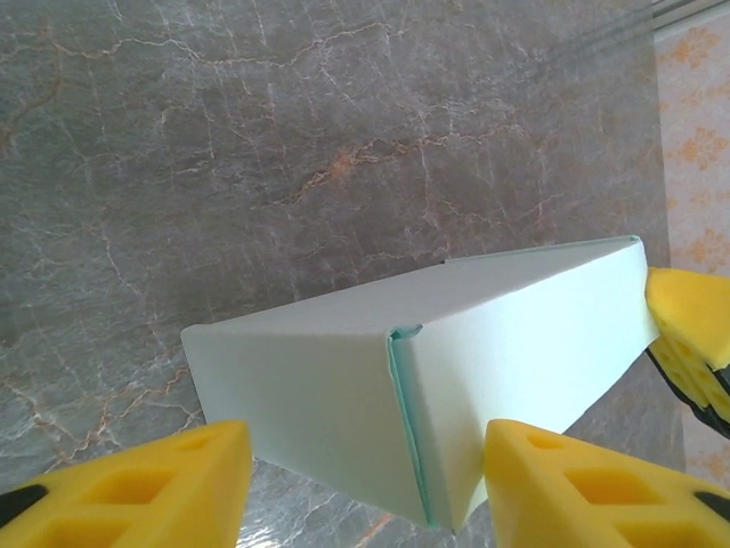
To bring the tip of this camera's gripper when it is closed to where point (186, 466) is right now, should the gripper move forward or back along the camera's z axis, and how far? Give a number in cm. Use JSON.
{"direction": "back", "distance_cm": 2.3}

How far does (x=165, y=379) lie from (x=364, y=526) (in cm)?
11.8

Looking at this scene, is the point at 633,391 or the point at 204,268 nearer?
the point at 204,268

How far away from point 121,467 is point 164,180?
0.360 ft

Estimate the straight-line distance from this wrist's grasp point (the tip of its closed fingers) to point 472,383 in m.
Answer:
0.026

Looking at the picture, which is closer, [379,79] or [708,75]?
[379,79]

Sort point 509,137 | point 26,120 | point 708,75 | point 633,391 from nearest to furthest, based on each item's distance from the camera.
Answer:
point 26,120 < point 509,137 < point 633,391 < point 708,75

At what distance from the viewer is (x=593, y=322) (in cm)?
14.1

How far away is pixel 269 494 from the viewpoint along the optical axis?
0.174m

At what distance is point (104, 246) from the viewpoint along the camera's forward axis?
14.1cm

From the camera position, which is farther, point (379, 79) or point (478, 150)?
point (478, 150)

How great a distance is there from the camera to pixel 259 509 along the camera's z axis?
171 millimetres

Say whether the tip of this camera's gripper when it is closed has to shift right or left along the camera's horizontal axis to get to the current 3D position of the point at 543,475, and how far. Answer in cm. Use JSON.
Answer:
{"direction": "right", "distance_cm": 2.7}

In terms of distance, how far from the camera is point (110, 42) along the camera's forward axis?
14.6 cm

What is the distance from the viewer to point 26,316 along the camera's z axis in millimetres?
127

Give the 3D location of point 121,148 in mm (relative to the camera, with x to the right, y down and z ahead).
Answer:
(-78, -41, 146)

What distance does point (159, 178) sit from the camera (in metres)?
0.154

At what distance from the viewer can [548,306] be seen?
121mm

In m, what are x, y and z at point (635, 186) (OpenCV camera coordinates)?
(0.312, -0.100, 0.503)

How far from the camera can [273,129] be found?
0.611 ft

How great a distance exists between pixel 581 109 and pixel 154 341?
1.367 feet

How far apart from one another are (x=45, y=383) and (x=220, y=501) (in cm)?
8.5

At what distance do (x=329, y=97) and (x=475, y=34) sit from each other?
0.149 metres

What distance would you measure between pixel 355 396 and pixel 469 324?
29 mm

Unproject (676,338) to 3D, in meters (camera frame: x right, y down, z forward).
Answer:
(0.122, 0.024, 0.171)

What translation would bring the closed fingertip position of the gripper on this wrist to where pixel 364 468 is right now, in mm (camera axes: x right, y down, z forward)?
(0, 7, 4)

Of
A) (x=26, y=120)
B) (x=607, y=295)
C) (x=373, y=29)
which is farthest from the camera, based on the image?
(x=373, y=29)
